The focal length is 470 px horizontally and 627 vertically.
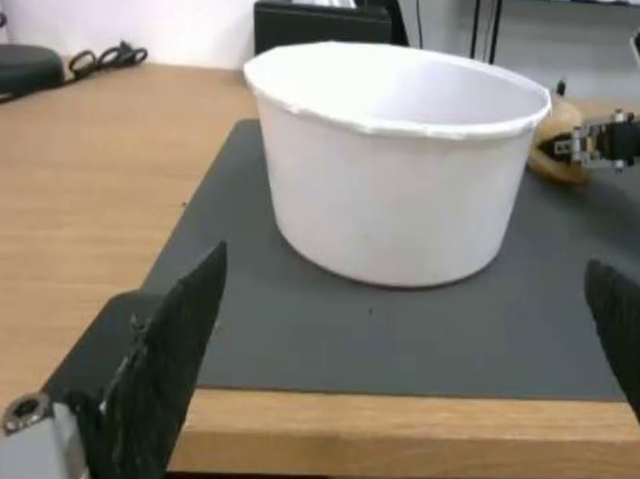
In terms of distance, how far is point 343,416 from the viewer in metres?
0.257

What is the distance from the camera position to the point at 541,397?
0.861ft

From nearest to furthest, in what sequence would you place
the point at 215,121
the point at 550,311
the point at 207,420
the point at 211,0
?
the point at 207,420 → the point at 550,311 → the point at 215,121 → the point at 211,0

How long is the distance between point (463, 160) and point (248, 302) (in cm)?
15.8

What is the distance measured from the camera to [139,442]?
89 millimetres

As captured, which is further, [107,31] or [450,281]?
[107,31]

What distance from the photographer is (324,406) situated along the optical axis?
261 mm

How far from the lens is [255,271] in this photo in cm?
34.8

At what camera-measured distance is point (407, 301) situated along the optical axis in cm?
32.6

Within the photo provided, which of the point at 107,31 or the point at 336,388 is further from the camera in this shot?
the point at 107,31

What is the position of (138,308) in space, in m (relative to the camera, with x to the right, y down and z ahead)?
(-0.037, 0.011, 0.099)

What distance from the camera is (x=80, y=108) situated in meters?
0.625

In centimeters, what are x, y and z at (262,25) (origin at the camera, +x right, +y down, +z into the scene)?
(-7.9, -22.9, 68.9)

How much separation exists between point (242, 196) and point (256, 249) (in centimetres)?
8.0

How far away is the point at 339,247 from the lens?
1.060 feet

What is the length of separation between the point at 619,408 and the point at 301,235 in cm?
22.3

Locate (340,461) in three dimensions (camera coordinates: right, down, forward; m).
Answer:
(0.012, 0.094, 0.258)

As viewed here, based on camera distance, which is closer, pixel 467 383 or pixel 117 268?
pixel 467 383

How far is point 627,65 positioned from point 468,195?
3.258 m

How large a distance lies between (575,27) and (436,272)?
3.052 m

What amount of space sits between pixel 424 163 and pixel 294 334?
4.51 inches

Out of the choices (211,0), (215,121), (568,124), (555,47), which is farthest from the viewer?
(555,47)

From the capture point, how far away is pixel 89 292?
1.091ft
